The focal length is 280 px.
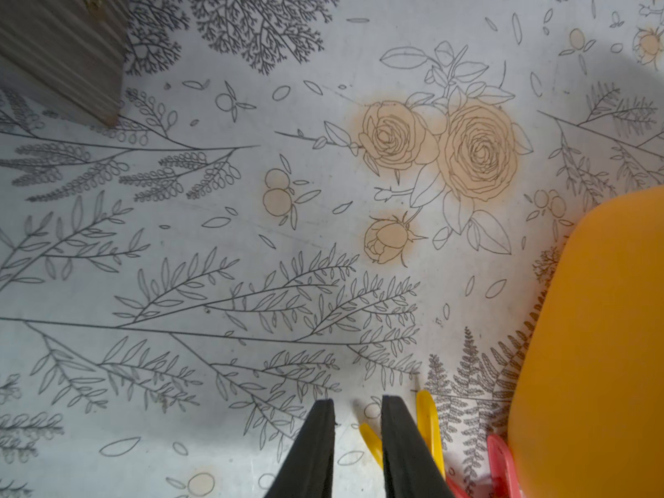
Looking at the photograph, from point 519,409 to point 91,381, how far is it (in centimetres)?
16.0

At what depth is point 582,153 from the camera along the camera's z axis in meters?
0.125

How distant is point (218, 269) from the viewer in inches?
4.04

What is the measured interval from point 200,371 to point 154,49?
10.3cm

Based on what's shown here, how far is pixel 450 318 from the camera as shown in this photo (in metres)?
0.116

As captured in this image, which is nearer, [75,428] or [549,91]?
[75,428]

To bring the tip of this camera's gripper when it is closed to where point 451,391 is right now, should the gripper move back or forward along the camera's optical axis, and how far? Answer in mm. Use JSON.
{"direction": "forward", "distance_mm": 21}

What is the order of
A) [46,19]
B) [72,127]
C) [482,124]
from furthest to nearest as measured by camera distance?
[482,124] > [72,127] > [46,19]

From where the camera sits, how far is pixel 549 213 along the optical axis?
123 millimetres

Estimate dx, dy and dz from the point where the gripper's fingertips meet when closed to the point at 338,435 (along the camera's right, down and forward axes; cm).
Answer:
(-0.4, 1.8, 1.4)

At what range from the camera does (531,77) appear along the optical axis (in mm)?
120

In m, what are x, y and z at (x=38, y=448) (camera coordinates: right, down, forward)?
(-0.093, 0.059, 0.096)

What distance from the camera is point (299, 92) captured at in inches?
4.13

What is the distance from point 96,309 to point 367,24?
0.136 meters

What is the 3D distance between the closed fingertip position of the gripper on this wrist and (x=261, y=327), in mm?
42

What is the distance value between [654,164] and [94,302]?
0.251 m

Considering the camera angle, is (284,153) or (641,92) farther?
(641,92)

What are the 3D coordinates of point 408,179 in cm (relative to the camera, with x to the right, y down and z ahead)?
(3.2, -2.6, 11.2)

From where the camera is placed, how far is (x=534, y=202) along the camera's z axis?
0.399 feet

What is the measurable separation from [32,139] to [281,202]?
76 mm

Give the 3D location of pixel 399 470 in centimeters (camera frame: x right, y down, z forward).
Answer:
(1.6, 5.0, 6.7)

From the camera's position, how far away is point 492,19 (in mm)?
116

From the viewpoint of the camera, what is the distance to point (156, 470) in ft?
0.330

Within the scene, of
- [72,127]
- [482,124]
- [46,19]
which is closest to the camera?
[46,19]

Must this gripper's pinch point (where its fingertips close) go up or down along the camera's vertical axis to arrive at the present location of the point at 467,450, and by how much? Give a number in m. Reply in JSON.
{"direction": "down", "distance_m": 0.032}

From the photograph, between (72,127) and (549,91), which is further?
(549,91)

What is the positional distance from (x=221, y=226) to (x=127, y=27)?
0.067 metres
